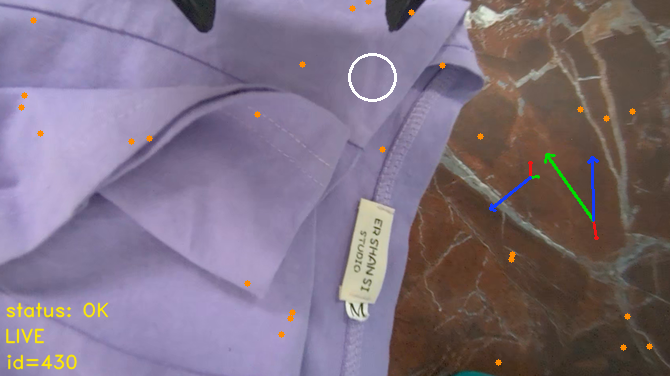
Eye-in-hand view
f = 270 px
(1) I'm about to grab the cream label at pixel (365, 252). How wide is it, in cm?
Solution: roughly 1.6 cm
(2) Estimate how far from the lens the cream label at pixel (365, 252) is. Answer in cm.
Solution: roughly 11.3 cm
